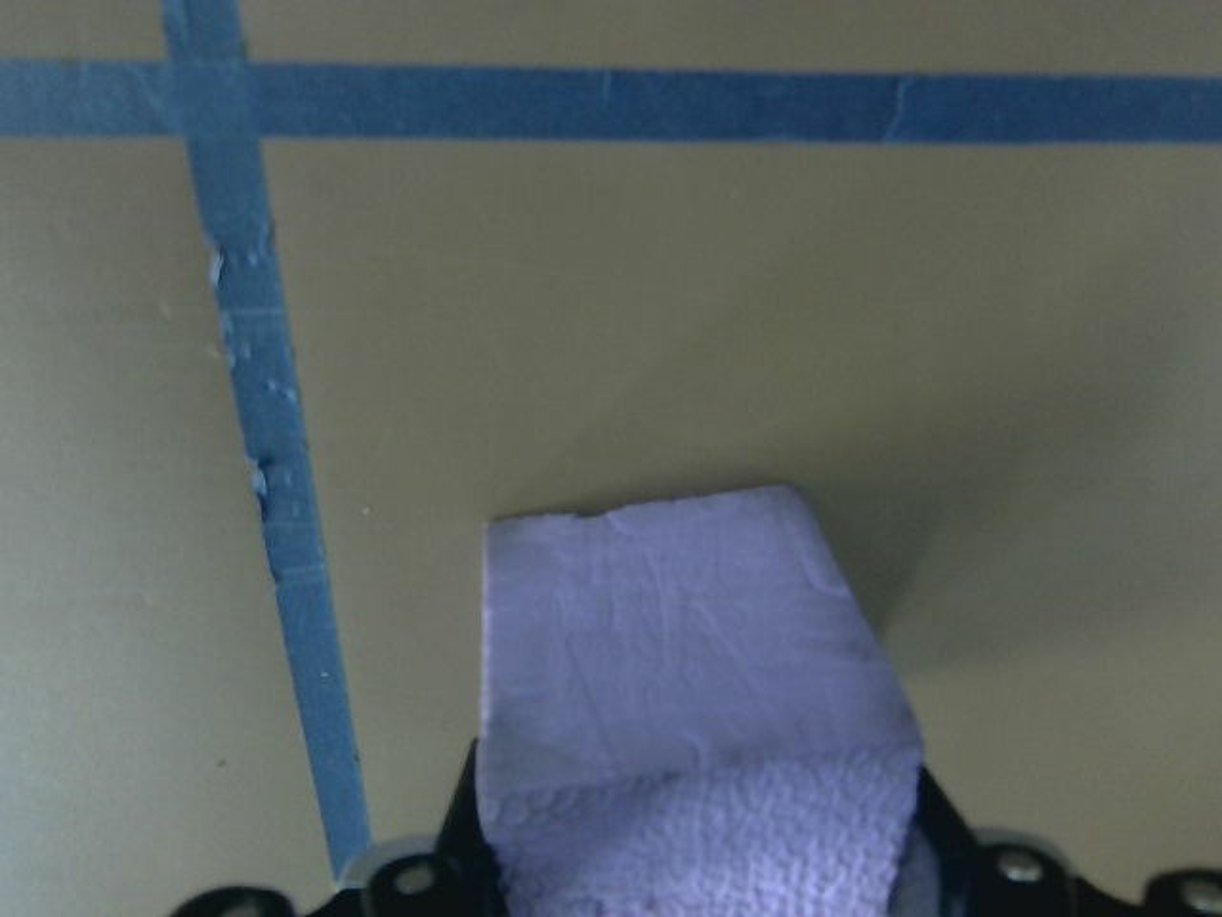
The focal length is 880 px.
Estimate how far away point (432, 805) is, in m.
0.198
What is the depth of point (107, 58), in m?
0.117
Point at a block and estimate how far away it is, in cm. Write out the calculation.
Pixel: (667, 648)
Opposite edges: (482, 702), (907, 702)
Apparent size = 907 − 482 = 425 px
Actual size ≈ 5.9 cm
Distance from the camera = focal length × actual size ÷ apparent size = 880 × 5.9 ÷ 425 = 12.2 cm
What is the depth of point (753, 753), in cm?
11.6
